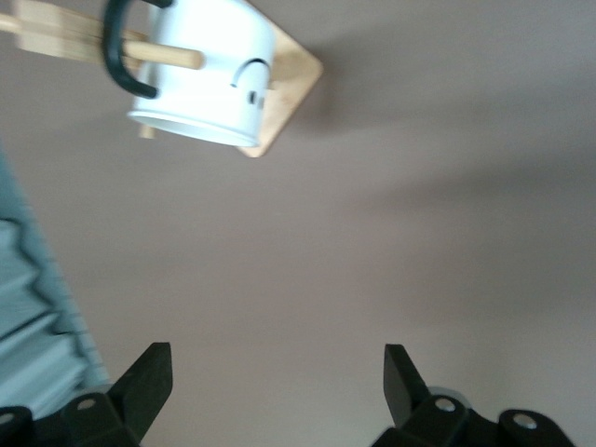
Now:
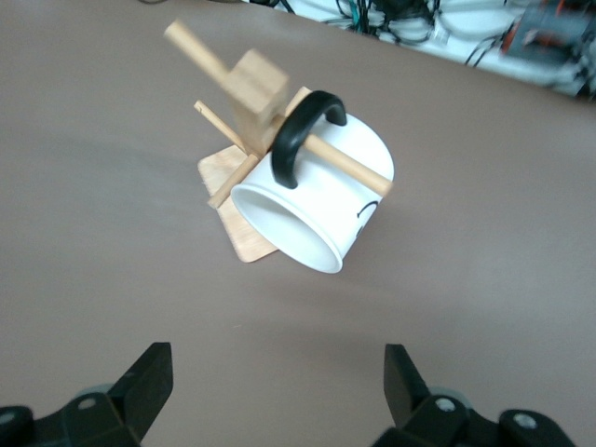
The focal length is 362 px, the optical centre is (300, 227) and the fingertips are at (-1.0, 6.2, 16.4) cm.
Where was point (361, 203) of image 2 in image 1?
[229, 73]
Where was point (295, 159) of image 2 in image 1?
[142, 69]
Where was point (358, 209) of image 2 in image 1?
[228, 80]
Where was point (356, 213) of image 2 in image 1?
[230, 85]
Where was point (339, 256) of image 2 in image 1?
[245, 135]
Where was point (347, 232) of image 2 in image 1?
[236, 108]
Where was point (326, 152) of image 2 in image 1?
[143, 53]
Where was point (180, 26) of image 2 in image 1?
out of view
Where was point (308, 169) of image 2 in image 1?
[161, 70]
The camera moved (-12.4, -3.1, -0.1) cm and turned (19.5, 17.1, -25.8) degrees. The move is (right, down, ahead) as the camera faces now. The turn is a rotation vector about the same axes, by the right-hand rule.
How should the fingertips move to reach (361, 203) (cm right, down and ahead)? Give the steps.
In image 1: (229, 73)
Lens distortion: small
With the camera's turn undone = (229, 73) rotated by (-19.5, -17.1, 25.8) degrees = (172, 157)
Shift in x = 172 - 361 = -189 px
Pixels from centre = 172 - 300 = -128 px
Depth = (focal length × move right - pixels from centre × move ahead) / shift = (362 × (-12.4) - (-128) × (-0.1)) / (-189) = (-4488.8 - 12.8) / (-189) = -4501.6 / (-189) = 23.8 cm
Right of the camera = (x - centre x) × depth / focal length = (361 - 300) × 23.8 / 362 = 4.0 cm
Down from the camera = (y - centre y) × depth / focal length = (203 - 227) × 23.8 / 362 = -1.6 cm
From the fingertips = (right, down, depth) - fingertips = (4.0, -1.6, 23.8) - (-1.0, 6.2, 16.4) = (5.0, -7.8, 7.4) cm
Between the fingers? no
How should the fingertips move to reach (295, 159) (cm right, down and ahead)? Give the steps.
In image 1: (142, 69)
Lens distortion: small
With the camera's turn undone = (142, 69) rotated by (-19.5, -17.1, 25.8) degrees = (91, 108)
Shift in x = 91 - 295 = -204 px
Pixels from centre = 91 - 300 = -209 px
Depth = (focal length × move right - pixels from centre × move ahead) / shift = (362 × (-12.4) - (-209) × (-0.1)) / (-204) = (-4488.8 - 20.9) / (-204) = -4509.7 / (-204) = 22.1 cm
Right of the camera = (x - centre x) × depth / focal length = (295 - 300) × 22.1 / 362 = -0.3 cm
Down from the camera = (y - centre y) × depth / focal length = (159 - 227) × 22.1 / 362 = -4.2 cm
From the fingertips = (right, down, depth) - fingertips = (-0.3, -4.2, 22.1) - (-1.0, 6.2, 16.4) = (0.7, -10.4, 5.7) cm
Between the fingers? no
